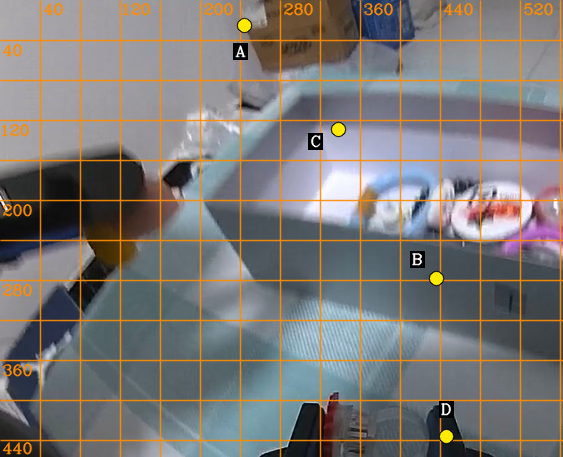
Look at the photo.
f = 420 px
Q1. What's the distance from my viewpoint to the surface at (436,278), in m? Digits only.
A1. 0.146

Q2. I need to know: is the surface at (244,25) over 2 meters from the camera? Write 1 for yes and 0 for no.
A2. 0

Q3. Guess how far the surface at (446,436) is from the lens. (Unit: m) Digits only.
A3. 0.087

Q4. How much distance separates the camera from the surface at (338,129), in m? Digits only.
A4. 0.251

